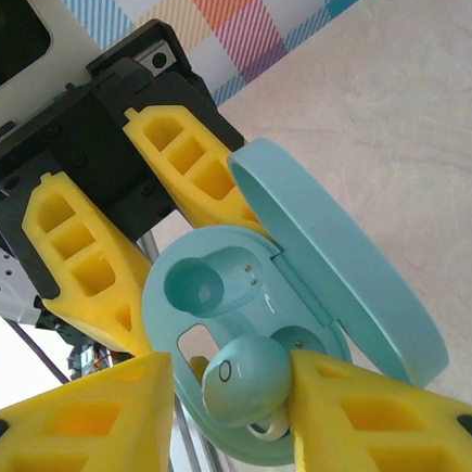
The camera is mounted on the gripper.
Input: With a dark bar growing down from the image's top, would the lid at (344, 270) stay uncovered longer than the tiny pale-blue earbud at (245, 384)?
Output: no
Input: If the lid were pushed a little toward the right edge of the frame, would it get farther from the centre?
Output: yes
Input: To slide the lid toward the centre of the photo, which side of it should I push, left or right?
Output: right
